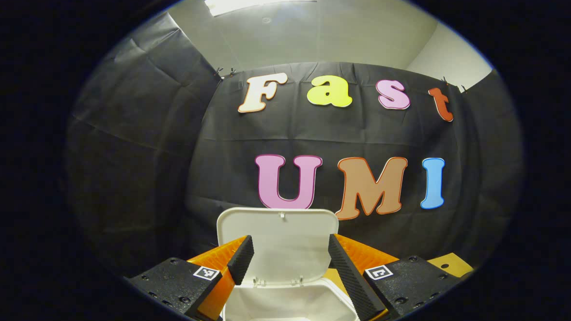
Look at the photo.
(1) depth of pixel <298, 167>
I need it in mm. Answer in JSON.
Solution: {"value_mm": 610}
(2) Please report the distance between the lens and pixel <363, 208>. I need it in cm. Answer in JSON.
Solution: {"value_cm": 53.1}
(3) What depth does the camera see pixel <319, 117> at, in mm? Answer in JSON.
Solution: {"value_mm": 635}
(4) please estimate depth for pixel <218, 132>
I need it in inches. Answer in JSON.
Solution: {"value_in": 29.2}
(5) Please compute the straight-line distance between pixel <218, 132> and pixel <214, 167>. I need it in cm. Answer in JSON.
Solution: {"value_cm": 20.4}
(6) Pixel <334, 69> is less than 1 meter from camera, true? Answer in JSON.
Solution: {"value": true}
